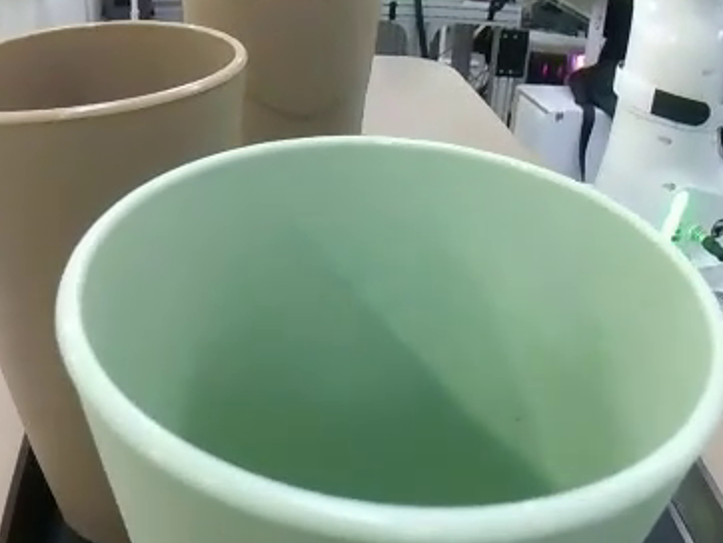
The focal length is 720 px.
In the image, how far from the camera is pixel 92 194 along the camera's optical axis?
0.149 meters

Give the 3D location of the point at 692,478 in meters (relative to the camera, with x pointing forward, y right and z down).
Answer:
(0.260, 0.133, 0.081)

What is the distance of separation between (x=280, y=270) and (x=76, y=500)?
145 millimetres

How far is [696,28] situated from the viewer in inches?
23.42

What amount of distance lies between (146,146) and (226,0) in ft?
0.446

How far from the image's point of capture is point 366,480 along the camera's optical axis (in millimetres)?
143

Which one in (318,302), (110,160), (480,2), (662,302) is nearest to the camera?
(662,302)

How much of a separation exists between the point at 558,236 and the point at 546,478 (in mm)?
44

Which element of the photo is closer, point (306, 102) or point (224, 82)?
point (224, 82)

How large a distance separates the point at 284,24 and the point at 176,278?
185mm

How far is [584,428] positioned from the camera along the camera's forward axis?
0.110 m

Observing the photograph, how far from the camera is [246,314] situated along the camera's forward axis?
0.119 metres

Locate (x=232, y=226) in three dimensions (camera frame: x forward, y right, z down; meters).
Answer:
(0.111, -0.020, -0.007)

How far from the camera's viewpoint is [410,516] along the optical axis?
0.057 meters

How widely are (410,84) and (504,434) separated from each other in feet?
2.023

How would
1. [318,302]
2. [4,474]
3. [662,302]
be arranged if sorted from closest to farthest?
[662,302] < [318,302] < [4,474]

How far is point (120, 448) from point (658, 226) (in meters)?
0.695

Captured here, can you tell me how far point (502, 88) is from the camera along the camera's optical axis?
83.92 inches

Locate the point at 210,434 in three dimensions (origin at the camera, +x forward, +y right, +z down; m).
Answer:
(0.122, -0.026, 0.028)

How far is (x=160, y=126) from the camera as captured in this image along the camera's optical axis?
0.148 metres

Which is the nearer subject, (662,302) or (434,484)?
(662,302)

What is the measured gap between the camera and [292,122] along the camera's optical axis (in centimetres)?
29.0

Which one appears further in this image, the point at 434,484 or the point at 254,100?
the point at 254,100
